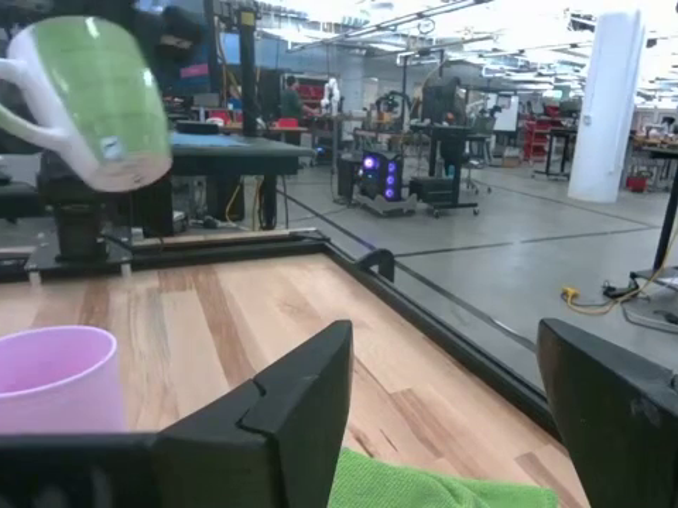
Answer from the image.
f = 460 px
Moving straight along its axis, the tool tip reaches the level of the mug at [78, 69] after 23.9cm.
In my own camera frame, to point at the green cloth at [376, 484] I have to go down.
Measured in the wrist cam image, the mug at [78, 69]'s vertical distance from the end effector's aim line is 6.6cm up.
Relative to the gripper, the mug at [78, 69] is on the left.
To bring the tool in line with the green cloth at [376, 484], nudge it left.
In this image, the depth of the green cloth at [376, 484] is roughly 25.5cm.
